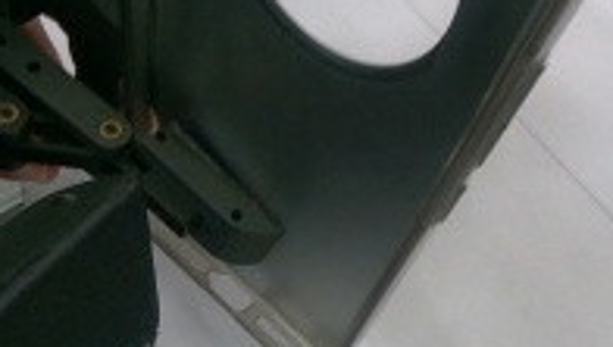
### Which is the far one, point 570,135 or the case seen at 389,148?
Point 570,135

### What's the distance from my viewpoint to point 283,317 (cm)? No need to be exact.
20 cm

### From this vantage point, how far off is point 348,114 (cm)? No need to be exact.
13 cm

